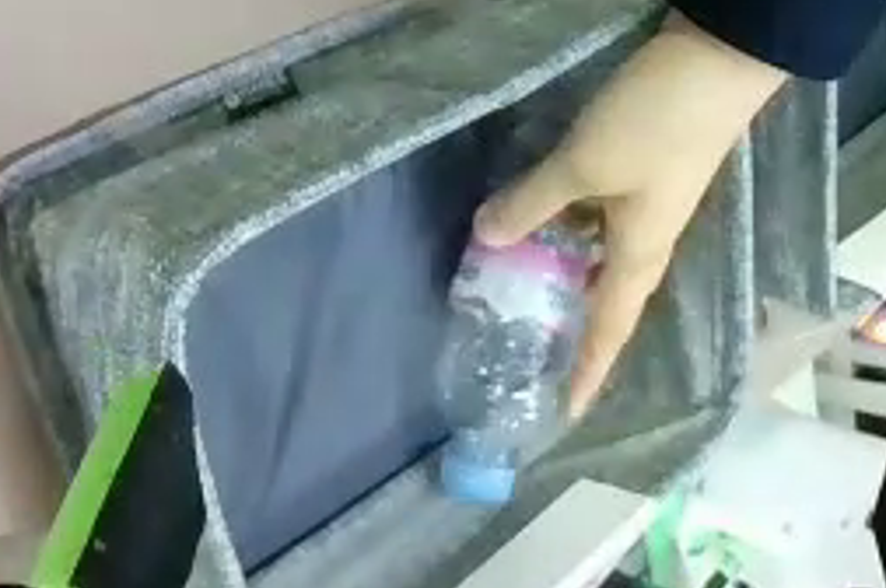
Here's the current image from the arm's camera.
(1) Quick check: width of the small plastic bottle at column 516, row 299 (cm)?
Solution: ~5.3 cm
